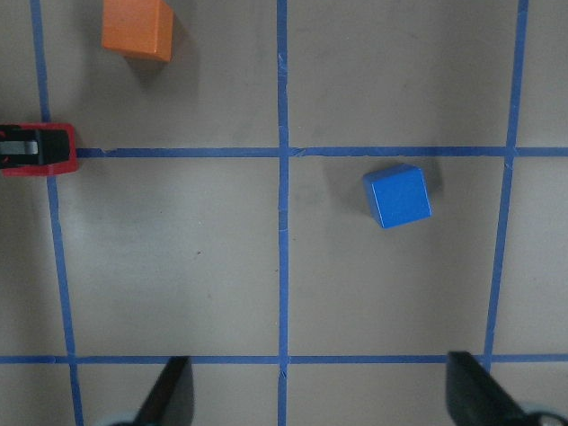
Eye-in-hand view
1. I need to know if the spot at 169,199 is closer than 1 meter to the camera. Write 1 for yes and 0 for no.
1
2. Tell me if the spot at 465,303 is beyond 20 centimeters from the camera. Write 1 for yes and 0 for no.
1
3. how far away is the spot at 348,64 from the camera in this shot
about 0.418 meters
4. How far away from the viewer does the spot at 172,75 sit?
about 0.420 meters
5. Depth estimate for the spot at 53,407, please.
about 0.498 meters
